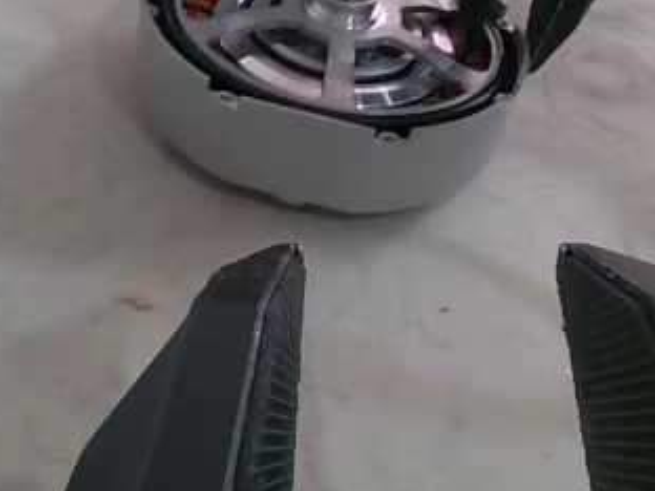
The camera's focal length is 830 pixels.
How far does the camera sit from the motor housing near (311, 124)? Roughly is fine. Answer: Its depth is about 7in.
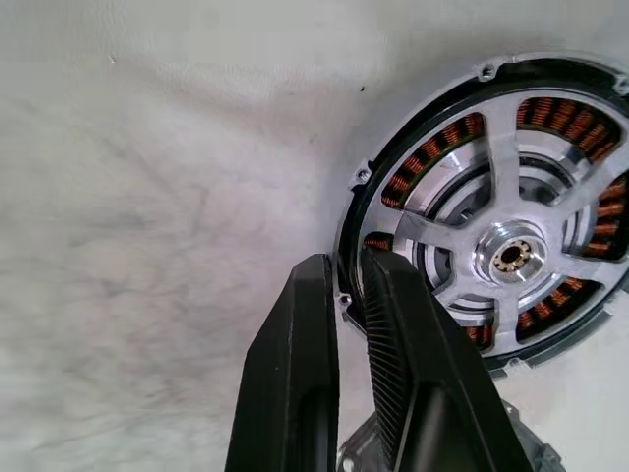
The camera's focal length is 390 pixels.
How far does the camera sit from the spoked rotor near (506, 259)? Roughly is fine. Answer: Its depth is about 4in.
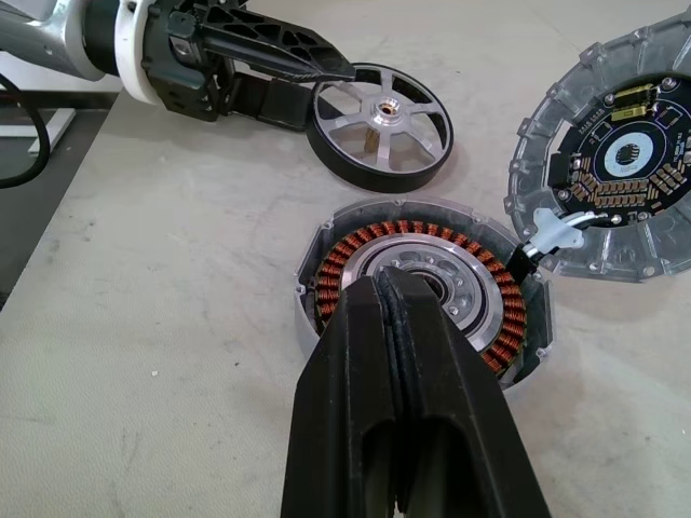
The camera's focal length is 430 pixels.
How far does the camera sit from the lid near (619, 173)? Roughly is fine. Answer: Its depth is about 5in.
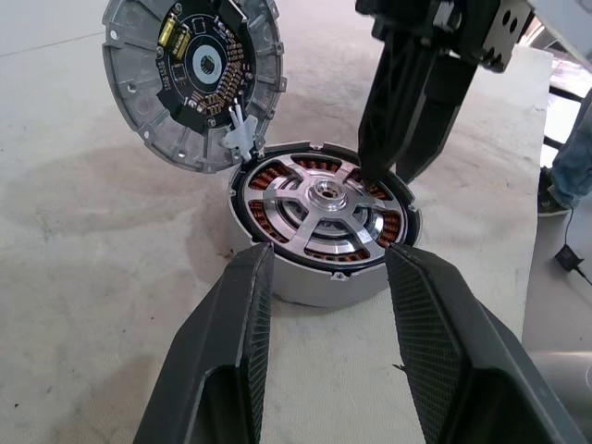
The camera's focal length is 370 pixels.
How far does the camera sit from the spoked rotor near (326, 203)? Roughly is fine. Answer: Its depth is about 7in.
